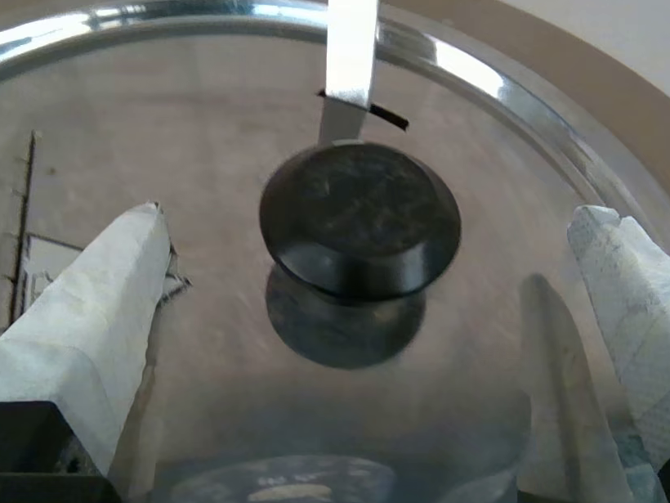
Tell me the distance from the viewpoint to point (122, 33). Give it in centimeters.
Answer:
Approx. 18.1 centimeters
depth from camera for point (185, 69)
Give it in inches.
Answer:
Approx. 7.0 inches
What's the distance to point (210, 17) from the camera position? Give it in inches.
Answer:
Approx. 7.3 inches
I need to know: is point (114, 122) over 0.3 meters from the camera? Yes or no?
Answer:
No
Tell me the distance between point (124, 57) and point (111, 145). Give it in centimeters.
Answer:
Approx. 3.7 centimeters
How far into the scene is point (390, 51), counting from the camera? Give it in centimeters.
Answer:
Approx. 18.3 centimeters
